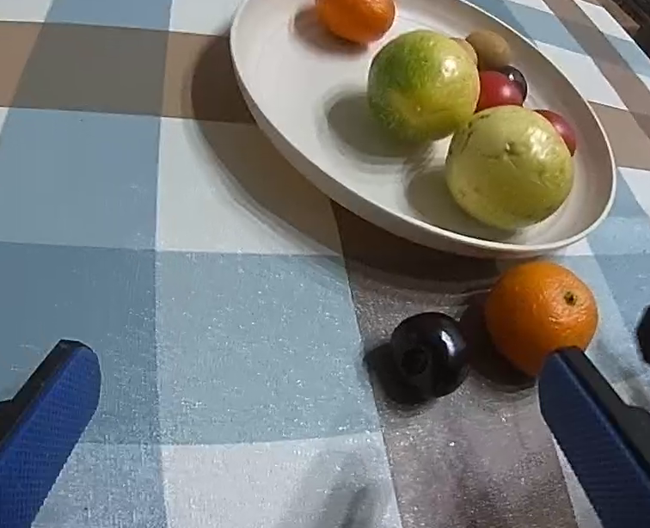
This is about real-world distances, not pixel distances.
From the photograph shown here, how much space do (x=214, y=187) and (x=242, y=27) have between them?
0.092 m

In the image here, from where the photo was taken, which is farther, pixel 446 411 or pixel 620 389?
pixel 620 389

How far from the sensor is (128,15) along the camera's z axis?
270 millimetres

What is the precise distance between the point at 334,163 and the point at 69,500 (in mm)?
182

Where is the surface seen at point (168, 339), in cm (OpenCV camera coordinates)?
(-5.5, 2.7, 17.9)

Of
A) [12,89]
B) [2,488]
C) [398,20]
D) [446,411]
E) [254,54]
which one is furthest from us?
[398,20]

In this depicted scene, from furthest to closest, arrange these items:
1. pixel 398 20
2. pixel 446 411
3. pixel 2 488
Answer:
pixel 398 20 > pixel 446 411 > pixel 2 488

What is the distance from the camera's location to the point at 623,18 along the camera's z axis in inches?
58.46

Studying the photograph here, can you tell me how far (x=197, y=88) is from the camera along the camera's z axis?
0.253 metres

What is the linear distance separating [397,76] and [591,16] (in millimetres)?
442

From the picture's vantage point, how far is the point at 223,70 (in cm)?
26.6

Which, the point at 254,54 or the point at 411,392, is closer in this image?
the point at 411,392

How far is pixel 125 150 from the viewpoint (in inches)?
8.58

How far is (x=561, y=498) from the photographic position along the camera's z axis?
18.6 cm

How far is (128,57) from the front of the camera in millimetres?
251

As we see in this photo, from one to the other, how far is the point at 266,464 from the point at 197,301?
0.064m

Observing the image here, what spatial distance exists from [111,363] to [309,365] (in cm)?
7.0

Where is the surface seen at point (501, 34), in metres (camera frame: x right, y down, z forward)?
(0.126, -0.158, 0.332)

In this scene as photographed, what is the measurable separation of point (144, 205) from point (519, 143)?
0.520 feet

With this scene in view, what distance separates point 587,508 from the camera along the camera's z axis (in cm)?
18.5

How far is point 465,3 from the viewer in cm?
33.3

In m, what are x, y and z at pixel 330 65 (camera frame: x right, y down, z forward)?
(0.003, -0.112, 0.287)

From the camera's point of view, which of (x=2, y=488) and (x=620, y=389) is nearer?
(x=2, y=488)
